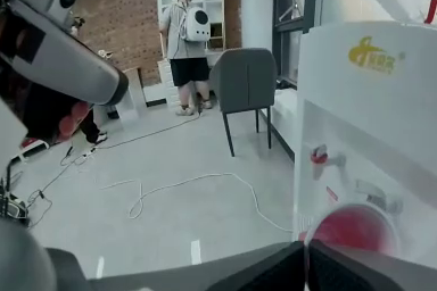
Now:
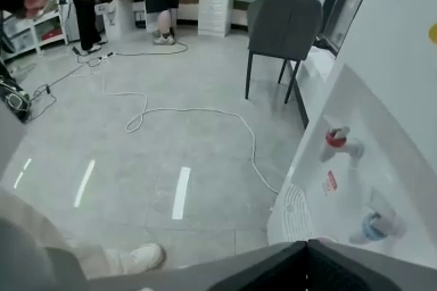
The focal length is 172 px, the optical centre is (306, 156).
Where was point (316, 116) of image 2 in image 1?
[299, 147]
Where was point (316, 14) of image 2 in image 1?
[269, 61]
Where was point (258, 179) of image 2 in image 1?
[269, 225]
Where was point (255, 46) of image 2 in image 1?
[226, 106]
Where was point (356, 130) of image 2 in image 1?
[332, 144]
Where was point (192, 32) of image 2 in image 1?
[164, 110]
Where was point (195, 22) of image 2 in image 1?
[163, 100]
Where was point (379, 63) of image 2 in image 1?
[326, 90]
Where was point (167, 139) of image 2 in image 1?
[172, 215]
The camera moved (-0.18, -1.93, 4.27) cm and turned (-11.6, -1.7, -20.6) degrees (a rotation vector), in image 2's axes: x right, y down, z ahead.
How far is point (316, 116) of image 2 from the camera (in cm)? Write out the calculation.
Same point in image 1: (299, 147)
Lens distortion: small
Corrected for the turn = (299, 147) rotated by (11.6, 1.7, 20.6) degrees = (314, 111)
Shift in y = 111 - 116 = -5 px, too small to triangulate
Depth by eye: about 26.4 cm
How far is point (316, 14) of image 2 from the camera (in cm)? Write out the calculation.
Same point in image 1: (269, 61)
Lens distortion: too large to triangulate
Depth by eye: about 77.7 cm
